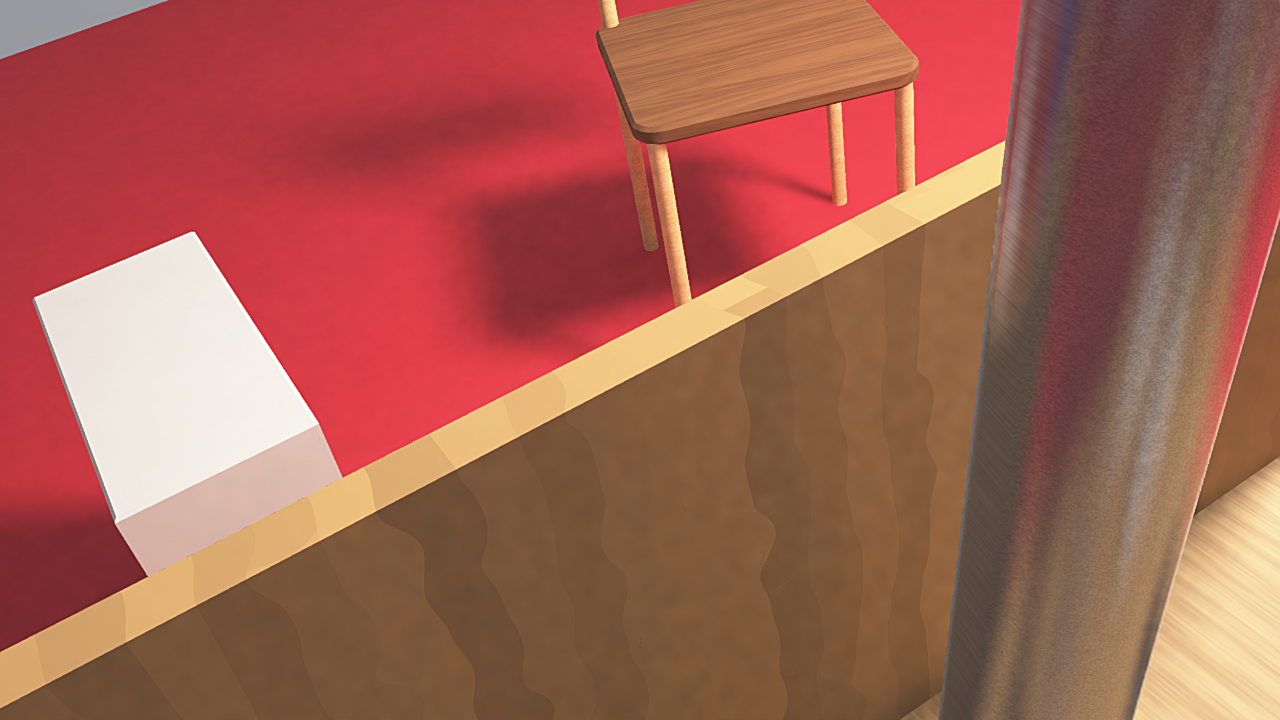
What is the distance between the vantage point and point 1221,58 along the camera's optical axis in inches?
7.16

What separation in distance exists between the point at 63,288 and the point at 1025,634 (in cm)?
152.2

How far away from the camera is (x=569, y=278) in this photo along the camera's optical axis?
230.0 centimetres

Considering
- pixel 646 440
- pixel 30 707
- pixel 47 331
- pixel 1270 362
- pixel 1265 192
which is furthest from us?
pixel 47 331

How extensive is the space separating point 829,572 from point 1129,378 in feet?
0.886

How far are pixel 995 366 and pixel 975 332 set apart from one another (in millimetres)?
216

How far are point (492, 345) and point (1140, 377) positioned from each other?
1985mm

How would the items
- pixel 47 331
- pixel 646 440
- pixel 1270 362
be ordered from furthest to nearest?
pixel 47 331, pixel 1270 362, pixel 646 440

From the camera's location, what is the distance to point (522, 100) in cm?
292.2

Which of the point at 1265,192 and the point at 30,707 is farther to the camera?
the point at 30,707

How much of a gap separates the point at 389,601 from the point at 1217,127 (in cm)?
26.3

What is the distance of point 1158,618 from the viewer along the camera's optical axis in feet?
0.902

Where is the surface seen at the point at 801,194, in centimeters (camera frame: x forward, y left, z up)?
(239.8, -32.2, 33.0)

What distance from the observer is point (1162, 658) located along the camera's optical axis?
22.63 inches

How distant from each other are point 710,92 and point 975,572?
1.585 meters

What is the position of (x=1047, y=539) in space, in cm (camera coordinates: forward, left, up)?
(25.4, -8.6, -3.8)

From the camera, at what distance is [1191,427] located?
233 millimetres

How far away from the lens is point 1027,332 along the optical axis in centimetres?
22.9

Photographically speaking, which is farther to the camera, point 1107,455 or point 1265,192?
point 1107,455

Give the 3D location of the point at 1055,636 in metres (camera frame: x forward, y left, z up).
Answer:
(0.272, -0.094, -0.062)

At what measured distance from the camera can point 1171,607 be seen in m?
0.596

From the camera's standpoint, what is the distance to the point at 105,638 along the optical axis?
0.321 metres

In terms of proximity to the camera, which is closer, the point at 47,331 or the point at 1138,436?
the point at 1138,436
